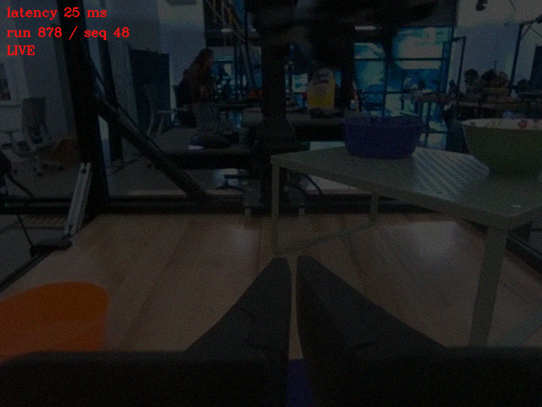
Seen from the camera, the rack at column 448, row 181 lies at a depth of 39 centimetres.
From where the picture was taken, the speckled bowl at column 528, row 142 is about 38 centimetres away.
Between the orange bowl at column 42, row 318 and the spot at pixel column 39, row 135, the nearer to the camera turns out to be the orange bowl at column 42, row 318.
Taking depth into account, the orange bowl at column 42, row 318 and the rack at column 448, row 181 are 45 centimetres apart.
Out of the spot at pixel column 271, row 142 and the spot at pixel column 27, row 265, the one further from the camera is the spot at pixel column 271, row 142.
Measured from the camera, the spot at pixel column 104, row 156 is 75 centimetres away.
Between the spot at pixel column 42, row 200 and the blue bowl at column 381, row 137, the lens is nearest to the blue bowl at column 381, row 137.
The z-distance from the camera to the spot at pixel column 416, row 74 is 407 centimetres.
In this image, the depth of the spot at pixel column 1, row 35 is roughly 364 centimetres.
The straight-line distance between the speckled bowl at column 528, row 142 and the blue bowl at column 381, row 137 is 18 centimetres.
